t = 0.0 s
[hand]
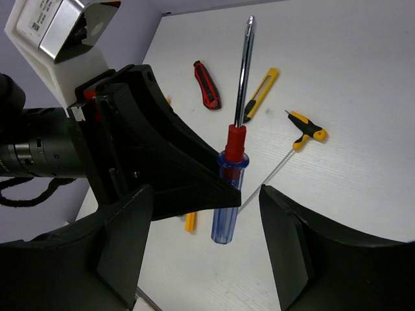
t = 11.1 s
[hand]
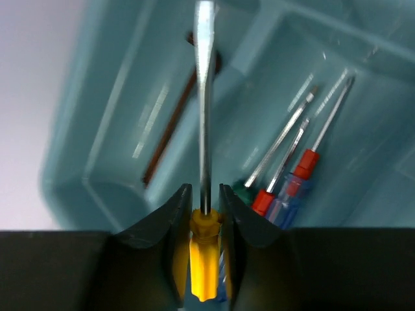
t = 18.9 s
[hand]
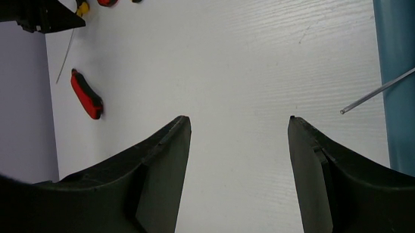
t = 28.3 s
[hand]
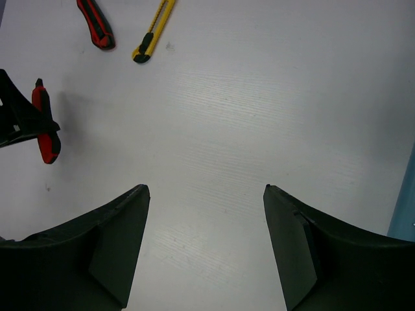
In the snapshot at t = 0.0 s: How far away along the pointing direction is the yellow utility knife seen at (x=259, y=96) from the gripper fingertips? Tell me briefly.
33.7 cm in the pointing direction.
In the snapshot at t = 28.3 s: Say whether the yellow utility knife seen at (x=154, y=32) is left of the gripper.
yes
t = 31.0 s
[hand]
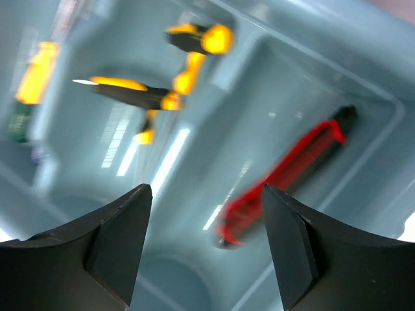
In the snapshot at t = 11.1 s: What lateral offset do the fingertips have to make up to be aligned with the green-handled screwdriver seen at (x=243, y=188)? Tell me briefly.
Just about 3.3 cm right.
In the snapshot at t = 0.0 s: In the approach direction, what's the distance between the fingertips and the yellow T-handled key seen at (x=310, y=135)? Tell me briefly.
22.2 cm from the fingertips.
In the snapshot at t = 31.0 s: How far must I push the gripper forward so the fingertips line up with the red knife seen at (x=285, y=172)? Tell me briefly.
Roughly 5.3 cm.
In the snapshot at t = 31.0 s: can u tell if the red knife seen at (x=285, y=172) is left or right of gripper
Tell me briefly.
Hmm, right.
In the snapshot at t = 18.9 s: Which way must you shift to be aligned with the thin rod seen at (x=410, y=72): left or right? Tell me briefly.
Right, judging by the image.
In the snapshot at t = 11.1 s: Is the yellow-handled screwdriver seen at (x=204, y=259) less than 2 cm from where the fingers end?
no
